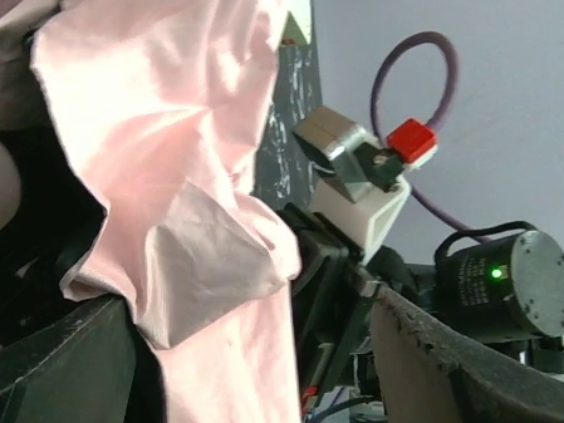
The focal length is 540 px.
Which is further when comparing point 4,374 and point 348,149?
point 348,149

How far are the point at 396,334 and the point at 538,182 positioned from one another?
2.354 ft

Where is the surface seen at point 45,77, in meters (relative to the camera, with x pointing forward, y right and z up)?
(0.130, -0.057, 0.032)

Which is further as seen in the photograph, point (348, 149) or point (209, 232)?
point (348, 149)

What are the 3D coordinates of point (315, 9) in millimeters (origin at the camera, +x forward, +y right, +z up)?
(767, 47, 281)

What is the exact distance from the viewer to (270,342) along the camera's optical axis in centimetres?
19.1

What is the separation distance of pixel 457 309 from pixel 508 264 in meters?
0.039

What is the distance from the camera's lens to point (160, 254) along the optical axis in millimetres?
141

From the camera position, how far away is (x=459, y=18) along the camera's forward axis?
72.9 centimetres

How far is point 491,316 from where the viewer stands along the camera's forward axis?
0.286 m

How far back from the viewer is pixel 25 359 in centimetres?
8.9

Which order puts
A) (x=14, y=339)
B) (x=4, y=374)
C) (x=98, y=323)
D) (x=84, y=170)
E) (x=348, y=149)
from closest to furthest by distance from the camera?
(x=4, y=374)
(x=98, y=323)
(x=84, y=170)
(x=14, y=339)
(x=348, y=149)

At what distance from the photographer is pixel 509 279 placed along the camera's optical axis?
0.276 meters

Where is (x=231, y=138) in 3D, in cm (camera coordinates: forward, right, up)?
(18.5, -1.7, 2.5)

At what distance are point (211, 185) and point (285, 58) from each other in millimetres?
482

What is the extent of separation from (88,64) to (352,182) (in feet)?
0.533

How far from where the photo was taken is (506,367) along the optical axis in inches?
3.60

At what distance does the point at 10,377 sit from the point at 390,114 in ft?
2.453

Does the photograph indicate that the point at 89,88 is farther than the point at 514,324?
No

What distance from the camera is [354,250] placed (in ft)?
0.929

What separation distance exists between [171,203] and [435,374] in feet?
0.257

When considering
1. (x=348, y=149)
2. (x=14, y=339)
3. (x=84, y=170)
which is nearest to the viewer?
(x=84, y=170)

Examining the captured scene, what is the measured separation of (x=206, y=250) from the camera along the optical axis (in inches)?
5.55
